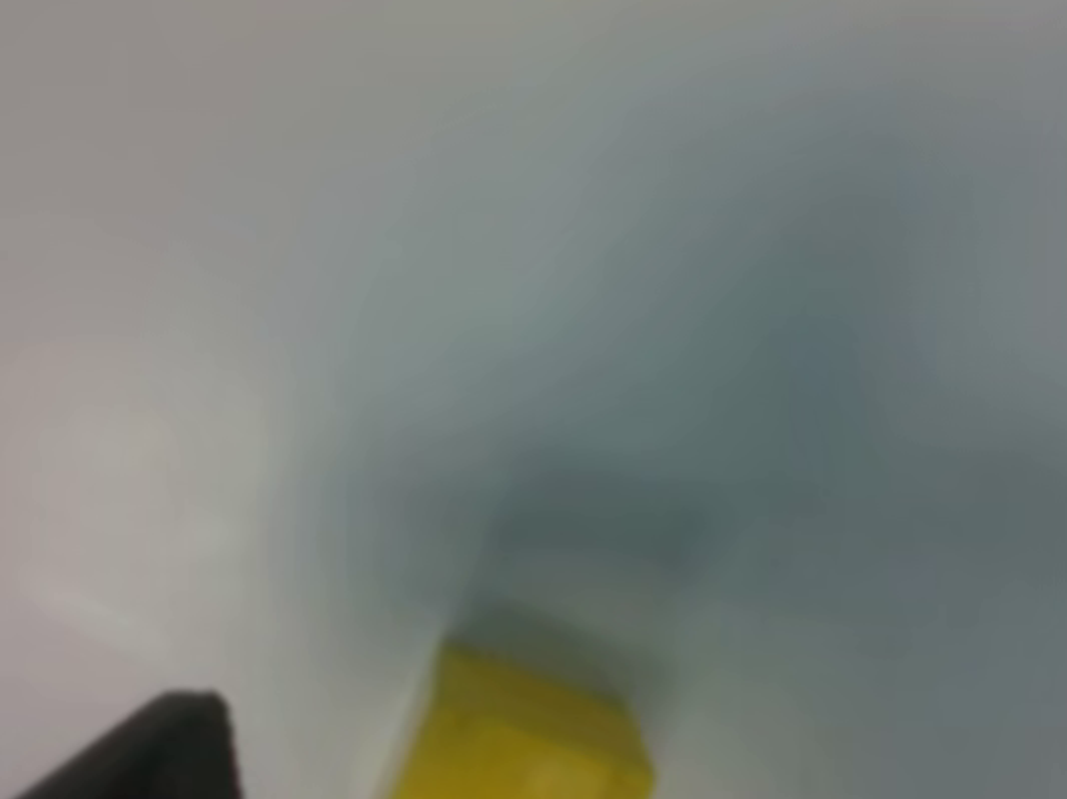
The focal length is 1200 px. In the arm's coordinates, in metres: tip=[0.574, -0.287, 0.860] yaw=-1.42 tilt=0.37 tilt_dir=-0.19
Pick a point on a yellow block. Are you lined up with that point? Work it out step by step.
Yellow block: pixel (527, 779)
Where the gripper would land: (584, 578)
Offset right in the picture ≈ -0.013 m
Offset up in the picture ≈ -0.025 m
Picture right, in the arm's axes = (cos(yaw), sin(yaw)) = (cos(-1.42), sin(-1.42)) = (0.150, -0.989)
Picture up, in the arm's axes = (-sin(yaw), cos(yaw)) = (0.989, 0.150)
Move = offset right · picture right + offset up · picture up = -0.013 · (0.150, -0.989) + (-0.025) · (0.989, 0.150) = (-0.027, 0.009) m
Goal = tip + move = (0.574, -0.287) + (-0.027, 0.009) = (0.547, -0.278) m
Length of the move = √((-0.027)² + 0.009²) = 0.028 m
Lined up (within 0.02 m)? 0.028 ≥ 0.02, so no
